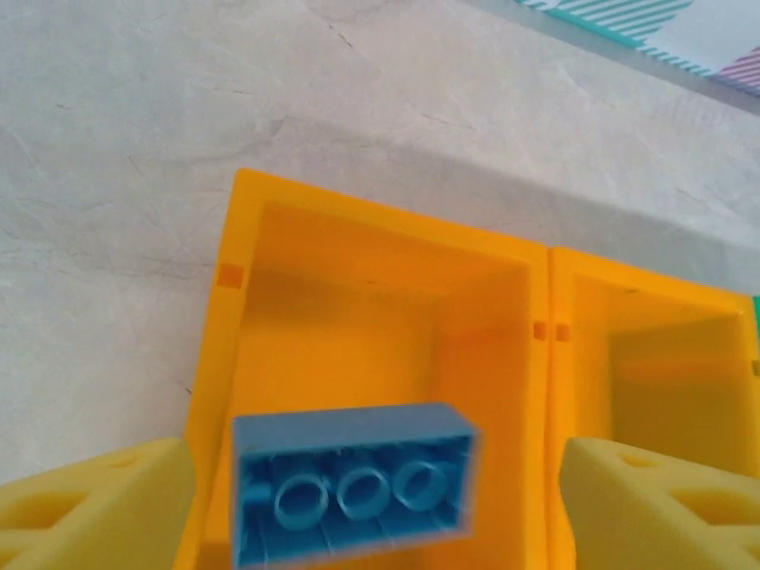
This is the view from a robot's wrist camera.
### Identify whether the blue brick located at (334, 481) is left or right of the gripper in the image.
The blue brick located at (334, 481)? left.

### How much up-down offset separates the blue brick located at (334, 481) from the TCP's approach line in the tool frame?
1.0 inches down in the tool frame.

